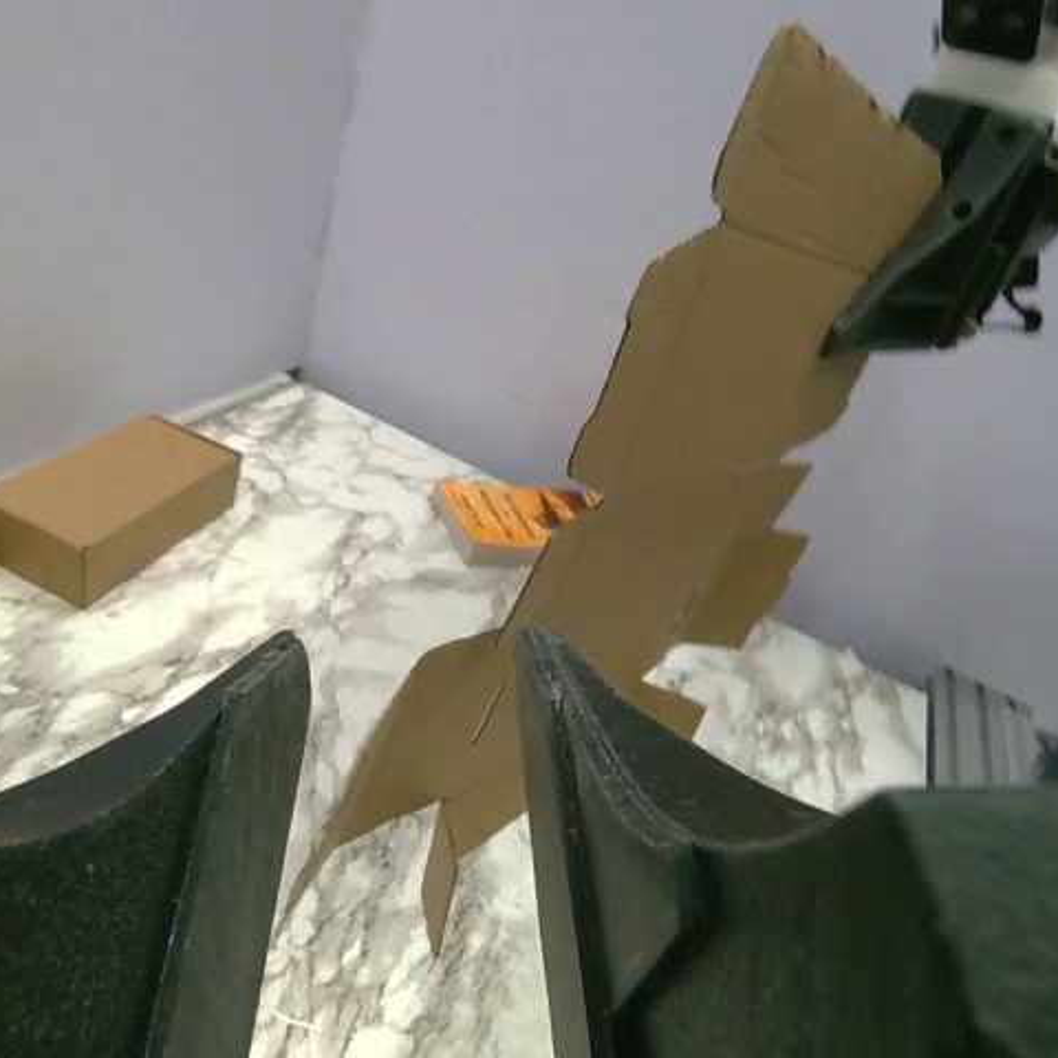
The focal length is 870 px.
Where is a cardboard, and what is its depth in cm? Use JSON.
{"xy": [80, 523], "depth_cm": 58.3}
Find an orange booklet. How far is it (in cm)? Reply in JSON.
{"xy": [501, 523], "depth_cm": 79.2}
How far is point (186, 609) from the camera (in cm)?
61.8
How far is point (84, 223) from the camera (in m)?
0.64
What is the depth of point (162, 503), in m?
0.63
